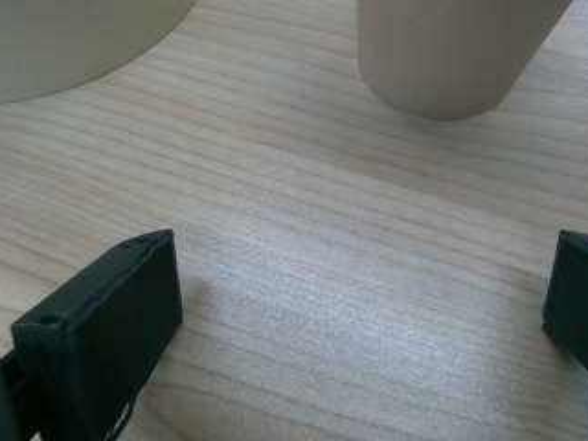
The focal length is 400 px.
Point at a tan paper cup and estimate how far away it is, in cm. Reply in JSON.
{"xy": [447, 50], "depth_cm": 10.1}
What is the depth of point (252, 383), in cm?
9.3
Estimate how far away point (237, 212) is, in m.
0.113
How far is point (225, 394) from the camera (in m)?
0.092
